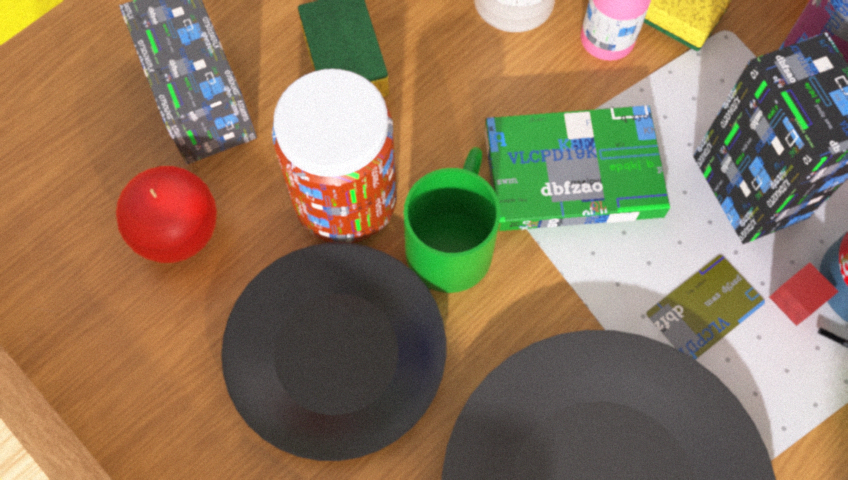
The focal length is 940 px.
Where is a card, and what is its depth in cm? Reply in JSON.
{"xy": [705, 307], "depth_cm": 77.2}
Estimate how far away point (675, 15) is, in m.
0.846
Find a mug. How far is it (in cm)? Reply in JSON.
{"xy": [451, 226], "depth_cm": 79.6}
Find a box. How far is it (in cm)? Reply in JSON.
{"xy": [576, 168], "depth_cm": 79.4}
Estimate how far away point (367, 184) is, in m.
0.698
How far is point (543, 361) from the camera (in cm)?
73.7
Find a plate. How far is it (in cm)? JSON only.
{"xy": [333, 351], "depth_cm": 75.6}
